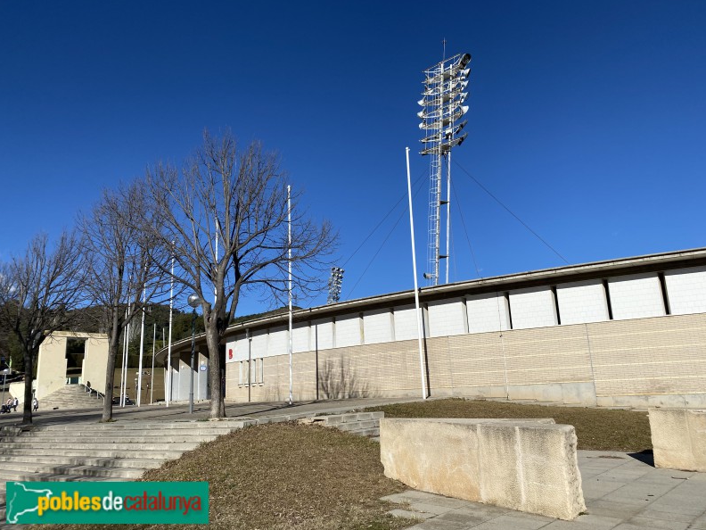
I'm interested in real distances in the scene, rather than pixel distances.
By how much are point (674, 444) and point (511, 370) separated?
1450cm

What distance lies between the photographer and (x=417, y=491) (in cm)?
840

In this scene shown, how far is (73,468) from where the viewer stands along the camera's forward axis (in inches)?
457

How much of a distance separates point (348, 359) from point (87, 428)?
15.9 metres

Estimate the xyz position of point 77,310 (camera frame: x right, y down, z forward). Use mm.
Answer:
(-12228, 2003, 22382)

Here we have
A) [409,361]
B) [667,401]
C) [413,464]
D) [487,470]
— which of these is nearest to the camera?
[487,470]

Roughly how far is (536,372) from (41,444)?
1998 centimetres

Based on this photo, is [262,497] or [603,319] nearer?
[262,497]

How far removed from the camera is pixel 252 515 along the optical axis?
7.24 meters

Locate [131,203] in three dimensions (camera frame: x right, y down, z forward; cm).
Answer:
(-824, -227, 1878)

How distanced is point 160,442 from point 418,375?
54.5 feet

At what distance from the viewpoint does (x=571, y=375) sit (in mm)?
22948

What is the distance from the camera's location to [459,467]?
7.76 meters

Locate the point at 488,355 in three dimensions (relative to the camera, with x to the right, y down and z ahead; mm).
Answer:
(6767, 4510, 25080)

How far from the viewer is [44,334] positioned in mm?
23167

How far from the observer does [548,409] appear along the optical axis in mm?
19359

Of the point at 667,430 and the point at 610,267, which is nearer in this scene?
the point at 667,430

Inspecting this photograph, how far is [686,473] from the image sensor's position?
31.3ft

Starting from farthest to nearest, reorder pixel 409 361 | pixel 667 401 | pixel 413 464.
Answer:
1. pixel 409 361
2. pixel 667 401
3. pixel 413 464

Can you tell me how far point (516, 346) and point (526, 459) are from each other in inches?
730

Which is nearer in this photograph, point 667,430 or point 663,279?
point 667,430

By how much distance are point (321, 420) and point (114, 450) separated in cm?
531

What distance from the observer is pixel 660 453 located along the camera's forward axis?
1017cm
